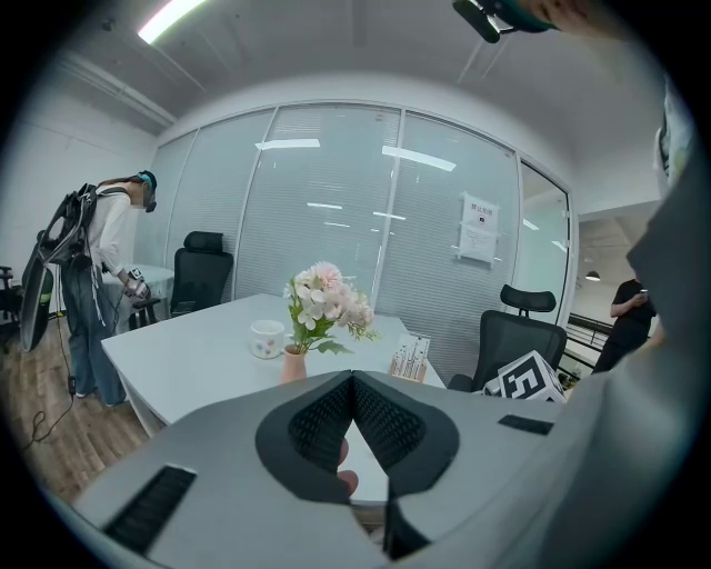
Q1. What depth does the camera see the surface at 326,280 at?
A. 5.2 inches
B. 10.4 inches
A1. B

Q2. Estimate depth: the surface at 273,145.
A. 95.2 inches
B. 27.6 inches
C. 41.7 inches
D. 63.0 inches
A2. C

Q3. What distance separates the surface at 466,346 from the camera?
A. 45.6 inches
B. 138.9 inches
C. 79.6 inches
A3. A

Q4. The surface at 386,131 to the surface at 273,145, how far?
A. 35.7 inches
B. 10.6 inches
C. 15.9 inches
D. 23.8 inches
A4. A

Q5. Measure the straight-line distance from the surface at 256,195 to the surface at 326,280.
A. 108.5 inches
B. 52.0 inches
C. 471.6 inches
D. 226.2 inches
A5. B

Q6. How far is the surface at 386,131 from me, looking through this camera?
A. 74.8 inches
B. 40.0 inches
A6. B

